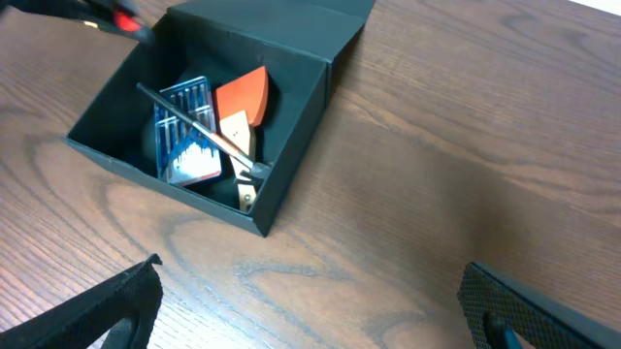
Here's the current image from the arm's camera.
On screen, must the orange scraper at <243, 95> move down or up to reach the pliers at <111, 15>?
up
Seen from the wrist camera, is moving the orange scraper at <243, 95> toward the pliers at <111, 15> a move to the right or to the left?
left
